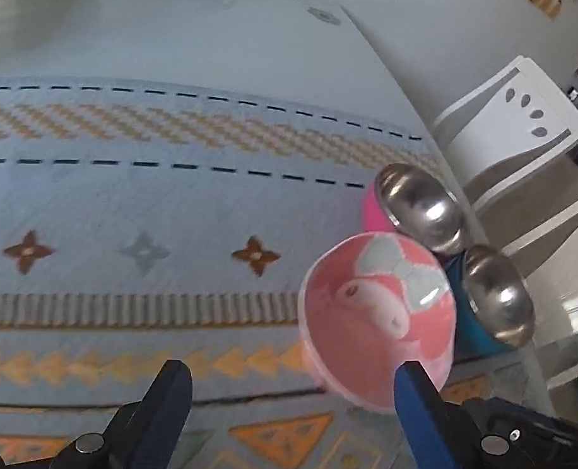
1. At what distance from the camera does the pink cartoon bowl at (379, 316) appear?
It's about 33.9 centimeters away.
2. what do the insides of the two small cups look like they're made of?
shiny metal, maybe stainless steel
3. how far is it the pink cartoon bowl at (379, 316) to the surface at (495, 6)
roughly 121.0 centimeters
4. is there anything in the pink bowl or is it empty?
it's empty, with just a cartoon animal face printed on the inside.
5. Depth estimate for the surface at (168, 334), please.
27.5 centimeters.
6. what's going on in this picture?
a gripper is hovering over a table with a patterned covering, where a pink bowl sits beside two small cups near the edge, with a white chair off to the side.
